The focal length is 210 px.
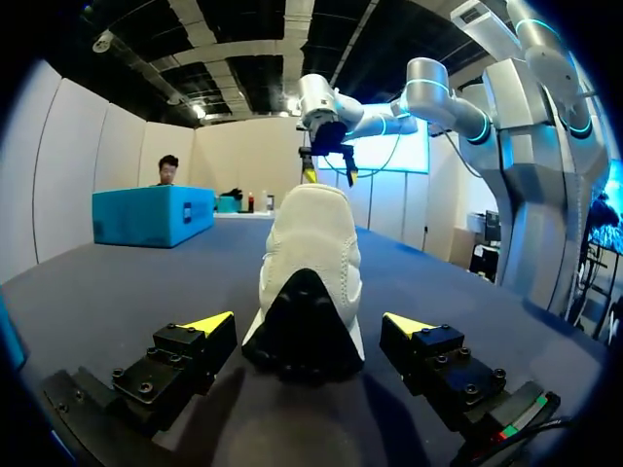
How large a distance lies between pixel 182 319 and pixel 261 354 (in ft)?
0.328

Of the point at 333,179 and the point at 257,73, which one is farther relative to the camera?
the point at 257,73

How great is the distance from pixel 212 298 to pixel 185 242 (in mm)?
310

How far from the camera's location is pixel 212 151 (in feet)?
7.716

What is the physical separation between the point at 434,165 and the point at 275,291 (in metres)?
3.118

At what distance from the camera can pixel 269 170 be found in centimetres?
233.4

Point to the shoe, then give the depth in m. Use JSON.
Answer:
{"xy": [308, 302], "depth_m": 0.103}

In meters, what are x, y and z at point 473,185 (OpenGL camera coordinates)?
(2.399, 0.778, -2.235)

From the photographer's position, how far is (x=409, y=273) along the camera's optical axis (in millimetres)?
340

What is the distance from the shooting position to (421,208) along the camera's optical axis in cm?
236.1

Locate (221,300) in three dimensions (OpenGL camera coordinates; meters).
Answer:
(-0.101, -0.071, -0.214)

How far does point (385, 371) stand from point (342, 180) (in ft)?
7.562

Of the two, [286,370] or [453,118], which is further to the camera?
[453,118]

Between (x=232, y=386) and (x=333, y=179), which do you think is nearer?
(x=232, y=386)

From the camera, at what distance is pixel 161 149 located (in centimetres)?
195.9

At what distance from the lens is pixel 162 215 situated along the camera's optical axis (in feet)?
1.208

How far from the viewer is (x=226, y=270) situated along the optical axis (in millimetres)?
304

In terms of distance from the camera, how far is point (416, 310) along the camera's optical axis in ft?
0.694
